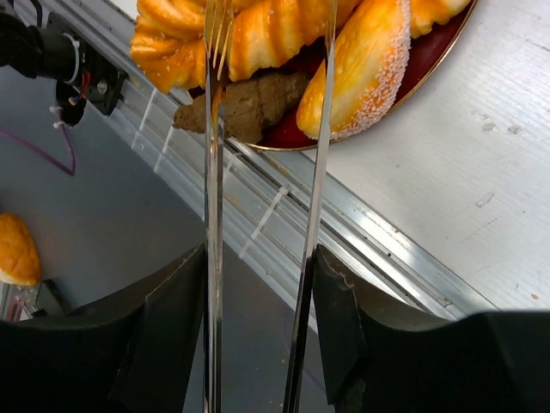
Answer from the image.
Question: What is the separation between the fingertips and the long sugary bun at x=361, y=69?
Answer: 14.1 cm

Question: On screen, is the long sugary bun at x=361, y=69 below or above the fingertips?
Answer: above

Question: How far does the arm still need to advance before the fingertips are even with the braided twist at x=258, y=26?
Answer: 17.9 cm

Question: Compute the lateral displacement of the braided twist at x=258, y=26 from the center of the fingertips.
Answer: left by 0.7 cm

